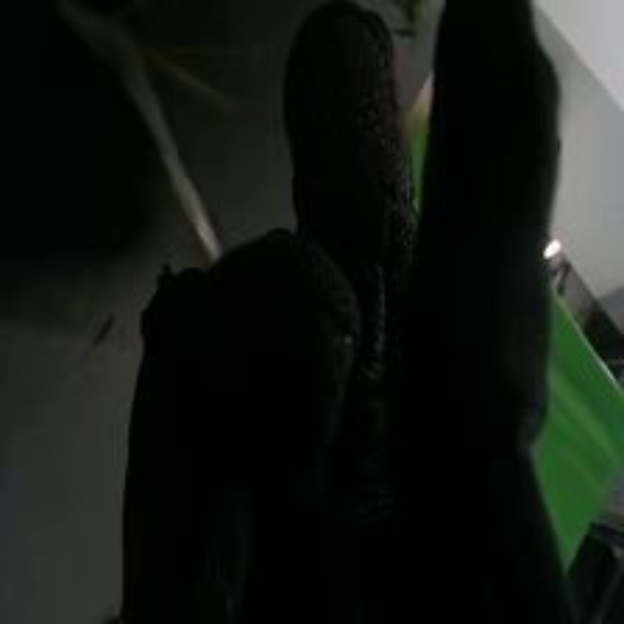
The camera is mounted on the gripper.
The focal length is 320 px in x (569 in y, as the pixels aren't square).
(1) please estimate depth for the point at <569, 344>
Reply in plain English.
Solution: It's roughly 127 centimeters from the lens.
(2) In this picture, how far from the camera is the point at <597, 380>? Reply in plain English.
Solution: About 126 centimeters.
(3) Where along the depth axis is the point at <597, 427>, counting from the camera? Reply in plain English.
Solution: 125 centimeters from the camera.
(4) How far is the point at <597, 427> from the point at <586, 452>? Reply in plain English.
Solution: The distance is about 7 centimeters.
